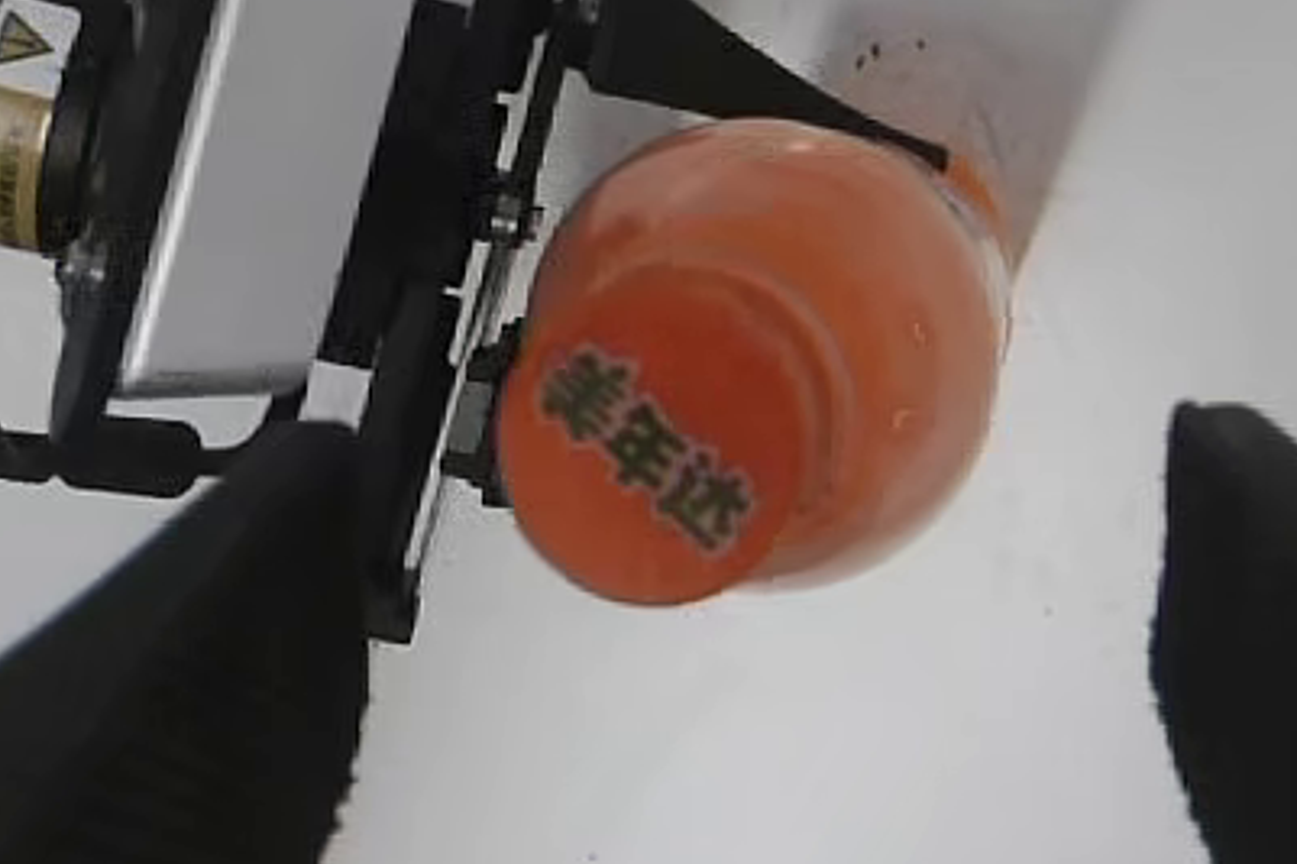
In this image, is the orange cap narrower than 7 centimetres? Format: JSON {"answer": true}
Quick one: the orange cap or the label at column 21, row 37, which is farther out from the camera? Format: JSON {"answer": "label"}
